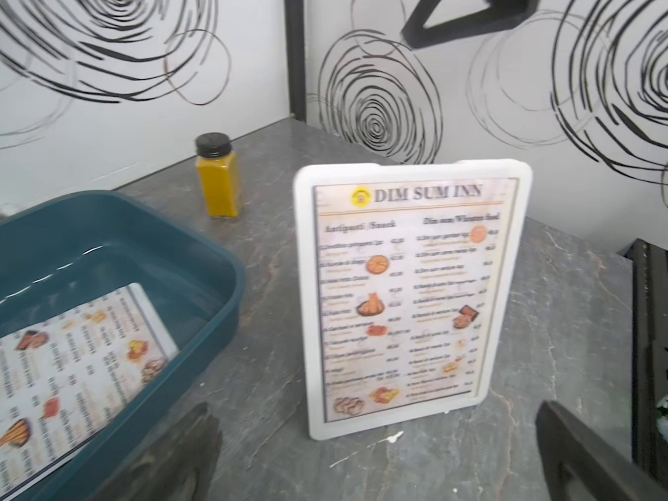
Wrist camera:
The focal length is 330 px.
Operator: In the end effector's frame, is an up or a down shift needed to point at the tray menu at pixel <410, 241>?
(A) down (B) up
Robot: (A)
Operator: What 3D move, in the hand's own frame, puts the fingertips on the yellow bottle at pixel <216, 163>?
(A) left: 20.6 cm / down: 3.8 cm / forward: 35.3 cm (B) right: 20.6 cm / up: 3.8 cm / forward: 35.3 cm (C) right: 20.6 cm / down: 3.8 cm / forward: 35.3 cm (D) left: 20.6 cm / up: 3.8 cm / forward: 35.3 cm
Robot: (A)
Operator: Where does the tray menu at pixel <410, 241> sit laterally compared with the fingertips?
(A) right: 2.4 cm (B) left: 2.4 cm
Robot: (A)
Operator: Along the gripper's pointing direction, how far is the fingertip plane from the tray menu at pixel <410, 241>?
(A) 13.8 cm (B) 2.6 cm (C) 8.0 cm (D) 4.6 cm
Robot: (A)
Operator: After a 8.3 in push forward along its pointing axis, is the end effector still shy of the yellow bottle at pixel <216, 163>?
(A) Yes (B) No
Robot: (A)
